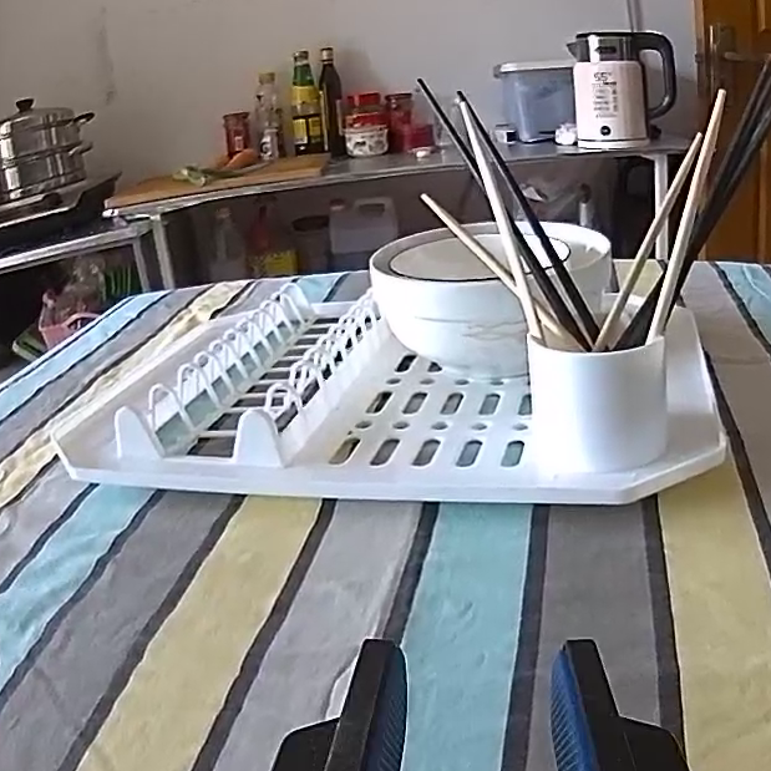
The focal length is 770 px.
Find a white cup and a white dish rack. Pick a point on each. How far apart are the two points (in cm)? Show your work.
White cup: pixel (598, 404), depth ≈ 34.6 cm
White dish rack: pixel (411, 420), depth ≈ 44.1 cm
Offset in the image plane ≈ 9.2 cm
Depth offset = 44.1 - 34.6 = 9.5 cm
Distance = √(offset in the image plane² + depth offset²) = √(9.2² + 9.5²) = 13.2 cm
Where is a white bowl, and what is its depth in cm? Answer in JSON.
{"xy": [446, 308], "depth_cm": 42.9}
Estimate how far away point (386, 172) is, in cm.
135.2
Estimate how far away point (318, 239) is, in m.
1.718
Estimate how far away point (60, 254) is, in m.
1.303
